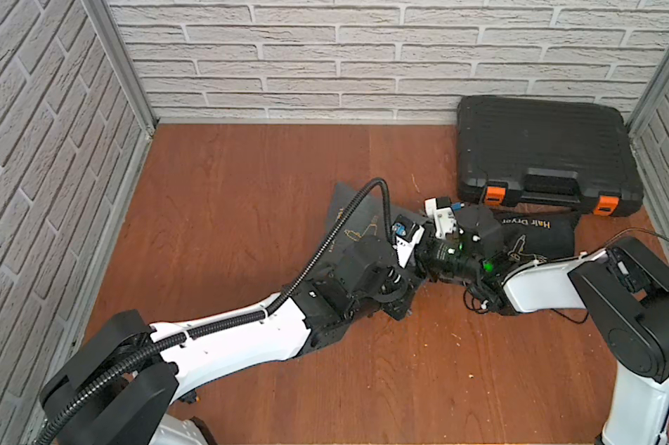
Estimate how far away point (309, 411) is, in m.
0.82
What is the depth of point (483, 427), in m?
0.81
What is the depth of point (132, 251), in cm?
101.4
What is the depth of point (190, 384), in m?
0.48
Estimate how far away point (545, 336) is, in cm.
90.6
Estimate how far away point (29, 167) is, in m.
0.83
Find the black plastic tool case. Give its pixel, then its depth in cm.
(586, 144), 112.5 cm
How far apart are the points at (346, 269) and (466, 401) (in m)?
0.37
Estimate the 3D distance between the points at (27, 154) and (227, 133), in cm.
45.3
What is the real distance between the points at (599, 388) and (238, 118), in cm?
96.1
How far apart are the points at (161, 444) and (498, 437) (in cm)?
51.6
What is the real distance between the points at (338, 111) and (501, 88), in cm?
39.2
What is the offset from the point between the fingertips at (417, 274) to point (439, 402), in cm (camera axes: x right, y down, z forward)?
3.6, 21.0, -0.5
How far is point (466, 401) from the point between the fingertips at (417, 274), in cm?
22.3
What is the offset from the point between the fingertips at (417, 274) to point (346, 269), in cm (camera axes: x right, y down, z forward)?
-10.8, -4.5, -20.1
